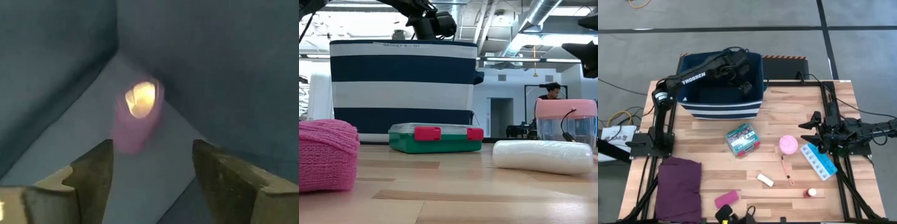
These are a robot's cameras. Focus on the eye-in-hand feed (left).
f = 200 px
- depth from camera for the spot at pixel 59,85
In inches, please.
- Depth: 8.4 in.
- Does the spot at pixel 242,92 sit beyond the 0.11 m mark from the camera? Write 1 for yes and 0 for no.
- 1
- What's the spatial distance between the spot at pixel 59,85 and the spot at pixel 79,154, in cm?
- I get 10.2 cm.
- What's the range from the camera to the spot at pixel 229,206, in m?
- Depth: 0.074 m.
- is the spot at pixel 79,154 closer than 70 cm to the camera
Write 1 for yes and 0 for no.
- 1
